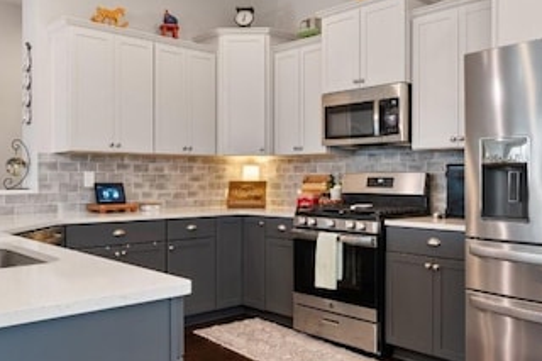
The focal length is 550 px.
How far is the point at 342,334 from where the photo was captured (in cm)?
371

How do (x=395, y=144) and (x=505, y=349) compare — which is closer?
(x=505, y=349)

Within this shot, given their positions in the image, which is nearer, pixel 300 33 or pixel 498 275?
pixel 498 275

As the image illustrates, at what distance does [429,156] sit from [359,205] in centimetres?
62

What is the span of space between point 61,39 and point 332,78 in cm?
204

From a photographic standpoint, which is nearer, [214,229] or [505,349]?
[505,349]

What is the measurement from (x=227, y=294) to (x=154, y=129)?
145 centimetres

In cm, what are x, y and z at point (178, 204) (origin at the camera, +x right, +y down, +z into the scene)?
(-83, 21, 498)

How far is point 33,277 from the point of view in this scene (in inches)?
56.3

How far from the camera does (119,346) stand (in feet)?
4.13

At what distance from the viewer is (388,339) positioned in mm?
3520

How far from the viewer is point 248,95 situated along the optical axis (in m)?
4.84

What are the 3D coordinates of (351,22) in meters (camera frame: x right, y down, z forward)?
(0.59, -1.17, 4.12)

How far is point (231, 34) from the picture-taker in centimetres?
486

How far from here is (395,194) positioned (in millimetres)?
4121

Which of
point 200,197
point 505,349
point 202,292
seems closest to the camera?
point 505,349

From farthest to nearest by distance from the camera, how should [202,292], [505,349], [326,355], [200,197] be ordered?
[200,197] → [202,292] → [326,355] → [505,349]

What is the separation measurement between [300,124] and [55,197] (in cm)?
204

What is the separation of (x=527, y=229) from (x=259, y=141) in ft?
9.05

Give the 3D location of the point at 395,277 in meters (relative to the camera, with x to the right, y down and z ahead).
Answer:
(0.78, 0.61, 3.49)

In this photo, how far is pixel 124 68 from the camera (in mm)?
4317

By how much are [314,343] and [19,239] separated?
7.18ft

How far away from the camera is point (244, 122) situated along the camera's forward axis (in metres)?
4.86
